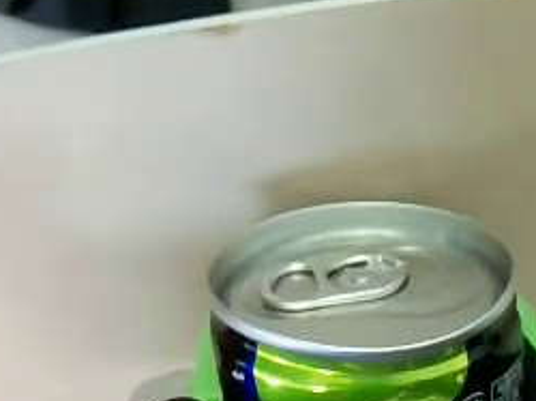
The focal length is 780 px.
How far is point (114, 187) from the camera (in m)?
0.149
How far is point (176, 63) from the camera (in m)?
0.142
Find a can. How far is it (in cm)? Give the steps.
Pixel: (369, 337)
Edge pixels: (223, 390), (519, 385)
Span in pixels = √((519 − 223)² + (390 − 385)²) = 296 px
True span ≈ 4.6 cm
Distance from the camera = focal length × true span / span in pixels = 780 × 4.6 / 296 = 12.1 cm
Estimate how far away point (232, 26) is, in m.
0.142
